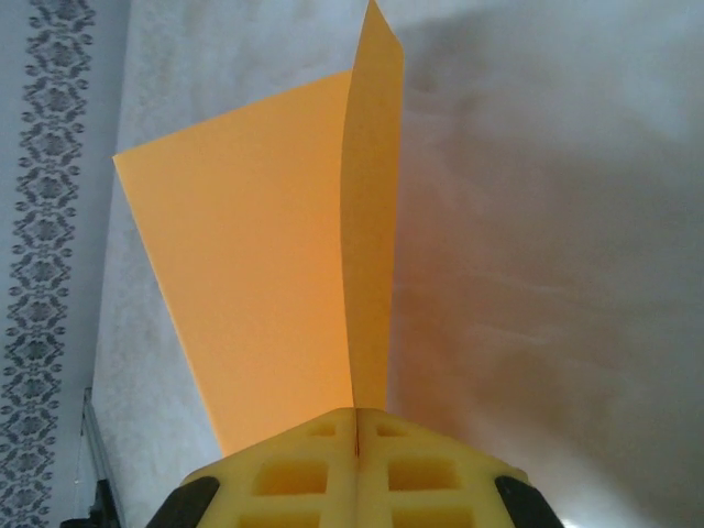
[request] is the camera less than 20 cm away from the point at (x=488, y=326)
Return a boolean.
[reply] True
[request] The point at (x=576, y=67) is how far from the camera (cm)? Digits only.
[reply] 10
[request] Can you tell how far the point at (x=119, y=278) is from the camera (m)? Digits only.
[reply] 0.51
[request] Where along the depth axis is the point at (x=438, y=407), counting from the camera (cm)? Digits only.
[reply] 12
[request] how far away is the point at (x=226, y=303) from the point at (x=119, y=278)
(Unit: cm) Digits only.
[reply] 46
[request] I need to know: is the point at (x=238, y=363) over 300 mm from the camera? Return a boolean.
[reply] False
